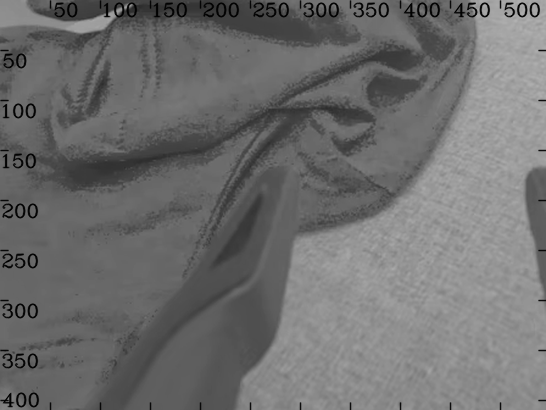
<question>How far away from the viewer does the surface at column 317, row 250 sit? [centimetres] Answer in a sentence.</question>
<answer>I'd say 19.5 cm.</answer>
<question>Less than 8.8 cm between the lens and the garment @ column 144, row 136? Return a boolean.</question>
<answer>False</answer>
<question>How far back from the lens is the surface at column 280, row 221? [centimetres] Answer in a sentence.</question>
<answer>It's roughly 9.3 cm from the lens.</answer>
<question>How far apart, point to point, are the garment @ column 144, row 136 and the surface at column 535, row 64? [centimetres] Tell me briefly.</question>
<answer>Roughly 17.3 cm in a straight line.</answer>
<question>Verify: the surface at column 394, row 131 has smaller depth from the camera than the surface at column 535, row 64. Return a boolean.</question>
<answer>True</answer>
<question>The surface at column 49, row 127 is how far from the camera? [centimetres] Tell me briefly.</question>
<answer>Depth: 22.2 cm.</answer>
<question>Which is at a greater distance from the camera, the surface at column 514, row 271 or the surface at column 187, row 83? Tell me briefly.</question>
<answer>The surface at column 187, row 83.</answer>
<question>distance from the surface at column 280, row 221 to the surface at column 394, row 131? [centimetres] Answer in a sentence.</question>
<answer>They're about 13.2 cm apart.</answer>
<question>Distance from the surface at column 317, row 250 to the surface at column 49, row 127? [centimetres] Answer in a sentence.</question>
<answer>That's roughly 10.0 cm.</answer>
